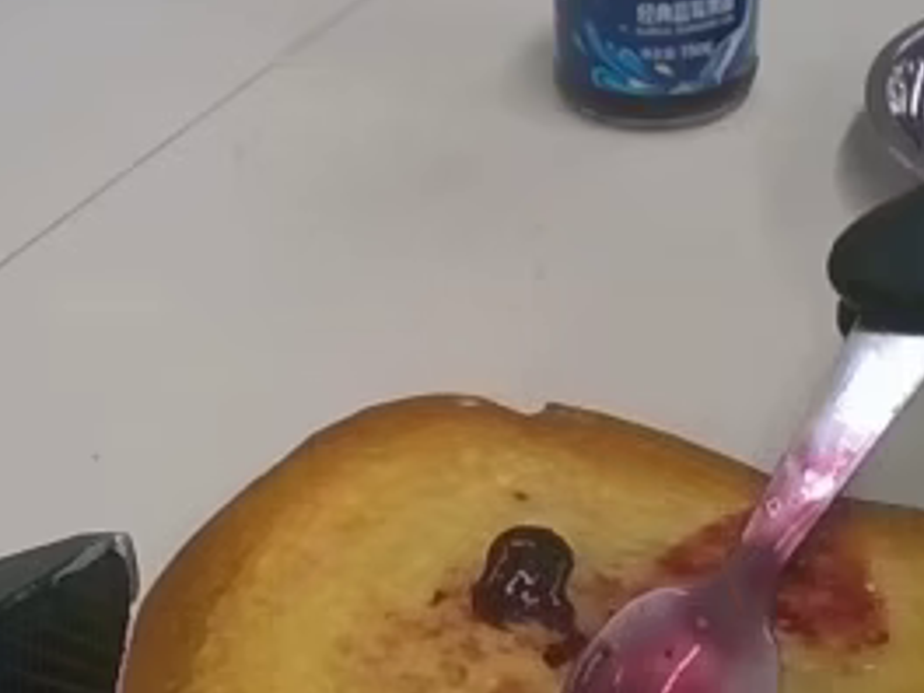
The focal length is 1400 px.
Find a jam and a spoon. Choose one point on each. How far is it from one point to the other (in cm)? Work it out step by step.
Jam: at (530, 579), depth ~ 22.8 cm
Spoon: at (726, 624), depth ~ 20.5 cm
Offset in the image plane ~ 2.9 cm
Depth offset = 22.8 - 20.5 = 2.3 cm
Distance = sqrt(offset in the image plane**2 + depth offset**2) = sqrt(2.9**2 + 2.3**2) = 3.7 cm
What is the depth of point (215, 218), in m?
0.36
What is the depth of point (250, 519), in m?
0.25
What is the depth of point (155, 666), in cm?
22.7
